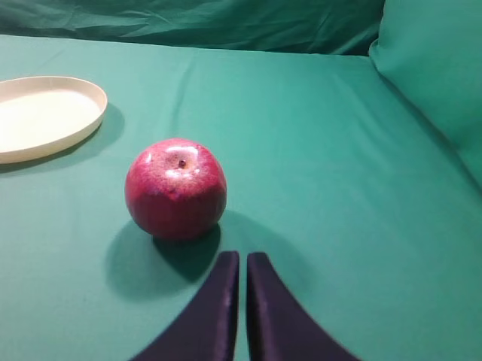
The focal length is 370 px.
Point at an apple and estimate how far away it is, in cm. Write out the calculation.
Position in the image: (175, 188)
Edges: (125, 189), (226, 189)
Apparent size = 226 - 125 = 101 px
True size ~ 7.6 cm
Distance = focal length * true size / apparent size = 370 * 7.6 / 101 = 27.8 cm
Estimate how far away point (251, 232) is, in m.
0.321
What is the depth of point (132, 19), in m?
0.678
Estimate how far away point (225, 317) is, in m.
0.080
